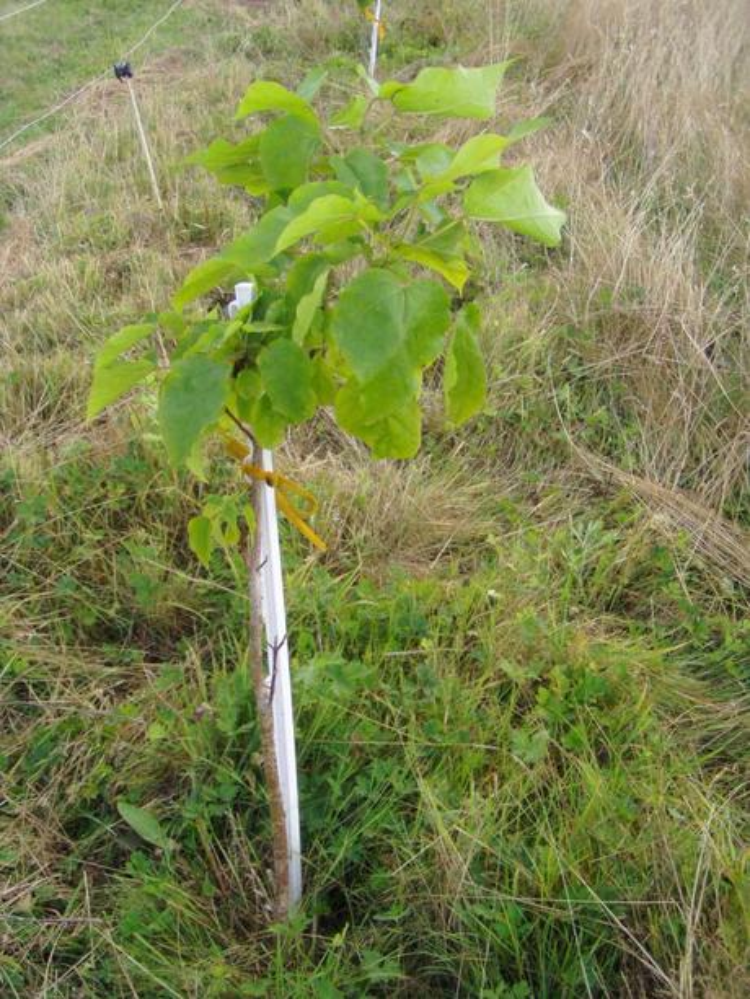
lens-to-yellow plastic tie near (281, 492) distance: 2.17m
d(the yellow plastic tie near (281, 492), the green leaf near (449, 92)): 0.78m
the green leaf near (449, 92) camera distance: 1.62m
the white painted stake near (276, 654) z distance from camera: 2.15m
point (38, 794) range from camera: 2.72m
